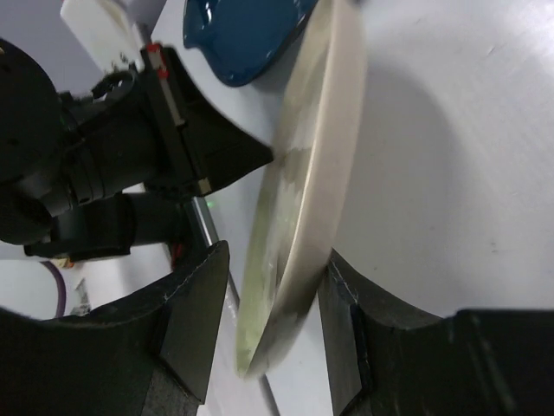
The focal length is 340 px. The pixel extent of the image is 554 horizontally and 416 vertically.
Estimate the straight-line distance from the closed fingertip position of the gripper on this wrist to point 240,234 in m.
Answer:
0.202

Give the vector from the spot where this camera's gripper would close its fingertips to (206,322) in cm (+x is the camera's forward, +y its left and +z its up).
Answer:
(-4.0, 2.0, -1.9)

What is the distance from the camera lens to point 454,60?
0.633 feet

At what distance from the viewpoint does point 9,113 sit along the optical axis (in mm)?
119

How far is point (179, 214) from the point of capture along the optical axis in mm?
400

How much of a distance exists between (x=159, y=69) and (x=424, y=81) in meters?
0.159

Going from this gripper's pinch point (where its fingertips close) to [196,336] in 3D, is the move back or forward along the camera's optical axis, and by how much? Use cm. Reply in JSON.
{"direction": "back", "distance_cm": 5.3}

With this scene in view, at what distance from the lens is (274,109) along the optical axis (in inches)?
11.77

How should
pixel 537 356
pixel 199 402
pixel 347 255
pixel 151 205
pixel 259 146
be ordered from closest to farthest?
pixel 537 356 → pixel 199 402 → pixel 347 255 → pixel 259 146 → pixel 151 205

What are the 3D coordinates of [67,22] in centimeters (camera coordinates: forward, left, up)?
(20.7, 13.3, 11.3)

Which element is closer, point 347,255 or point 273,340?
point 273,340

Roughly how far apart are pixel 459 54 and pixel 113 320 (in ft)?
0.697

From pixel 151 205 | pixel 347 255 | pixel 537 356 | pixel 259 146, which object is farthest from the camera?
pixel 151 205

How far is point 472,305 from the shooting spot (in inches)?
7.60

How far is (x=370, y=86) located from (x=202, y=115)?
11.7 cm

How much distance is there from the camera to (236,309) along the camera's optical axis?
0.355m

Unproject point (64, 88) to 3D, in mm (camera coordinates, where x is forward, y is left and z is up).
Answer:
(550, 359, 192)

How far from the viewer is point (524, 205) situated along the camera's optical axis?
6.80 inches

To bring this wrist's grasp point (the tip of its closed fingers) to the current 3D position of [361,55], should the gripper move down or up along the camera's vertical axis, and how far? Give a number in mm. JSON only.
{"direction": "up", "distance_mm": 69}

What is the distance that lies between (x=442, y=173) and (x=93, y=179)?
0.665 ft

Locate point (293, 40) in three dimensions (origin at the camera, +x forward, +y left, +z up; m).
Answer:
(0.265, -0.008, 0.130)

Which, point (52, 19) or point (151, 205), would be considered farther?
point (52, 19)

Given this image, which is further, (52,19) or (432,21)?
(52,19)

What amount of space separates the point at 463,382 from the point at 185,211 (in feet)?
1.289

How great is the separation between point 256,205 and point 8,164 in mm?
201

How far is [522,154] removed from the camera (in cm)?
17.2

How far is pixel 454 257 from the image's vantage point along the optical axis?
0.652 ft
